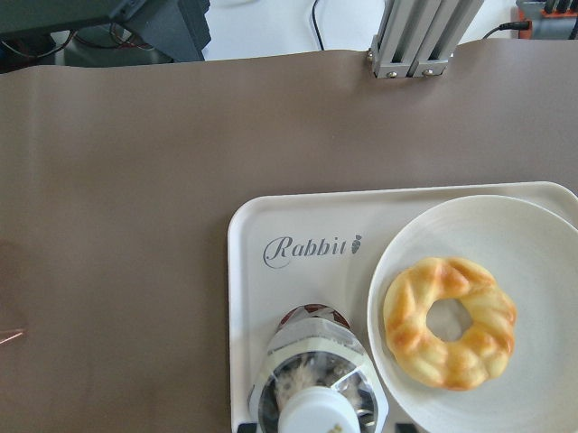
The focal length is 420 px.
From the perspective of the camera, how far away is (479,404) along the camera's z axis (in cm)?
33.6

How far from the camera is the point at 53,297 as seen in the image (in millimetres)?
371

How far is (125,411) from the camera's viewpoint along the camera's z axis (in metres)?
0.35

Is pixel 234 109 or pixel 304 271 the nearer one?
pixel 304 271

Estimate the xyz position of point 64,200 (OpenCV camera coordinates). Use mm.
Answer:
(-208, -13, 386)

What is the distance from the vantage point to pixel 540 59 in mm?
390

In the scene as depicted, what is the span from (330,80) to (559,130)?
21.4 centimetres

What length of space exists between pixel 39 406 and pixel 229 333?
0.570 ft

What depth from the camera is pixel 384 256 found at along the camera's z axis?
1.106 feet

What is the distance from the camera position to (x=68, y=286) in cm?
37.2

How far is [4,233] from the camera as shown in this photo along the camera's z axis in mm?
383

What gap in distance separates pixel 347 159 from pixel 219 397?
0.23 metres

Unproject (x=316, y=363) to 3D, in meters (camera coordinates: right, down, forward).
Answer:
(0.014, 0.078, 0.221)

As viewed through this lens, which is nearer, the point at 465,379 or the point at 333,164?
the point at 465,379

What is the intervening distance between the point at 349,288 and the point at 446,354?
91 mm

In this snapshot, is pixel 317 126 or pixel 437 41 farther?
pixel 317 126

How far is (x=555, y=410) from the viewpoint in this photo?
325 mm

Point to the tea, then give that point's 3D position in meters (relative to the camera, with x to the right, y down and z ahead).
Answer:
(316,370), at (0.014, 0.081, 0.217)

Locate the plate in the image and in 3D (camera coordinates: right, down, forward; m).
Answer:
[541,244], at (0.211, 0.024, 0.349)

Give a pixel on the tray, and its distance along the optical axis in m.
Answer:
(263, 307), 0.360 m
